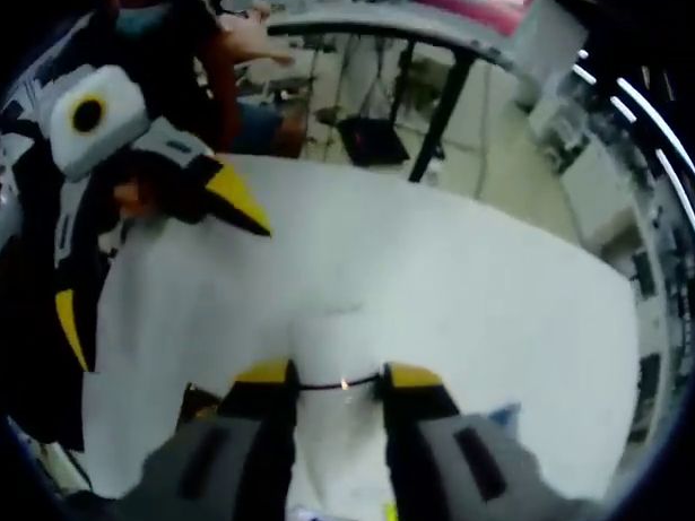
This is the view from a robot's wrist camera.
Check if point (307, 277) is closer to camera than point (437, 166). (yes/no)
yes
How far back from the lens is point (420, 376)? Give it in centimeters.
9.3 cm
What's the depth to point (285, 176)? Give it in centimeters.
25.1 cm
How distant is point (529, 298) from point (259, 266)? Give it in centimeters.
30.6 cm
